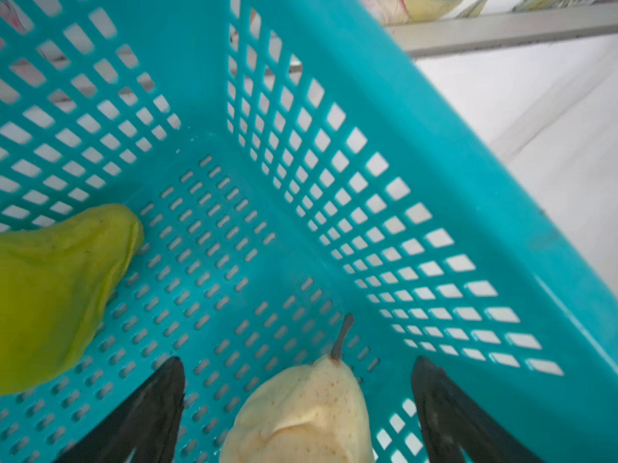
the point at 572,428 distance from lens (mm): 96
straight-line distance the point at 255,229 to the point at 199,245 (mm): 35
more distant of the point at 205,215 / the point at 500,293: point at 205,215
the point at 402,104 depth estimate (mm): 73
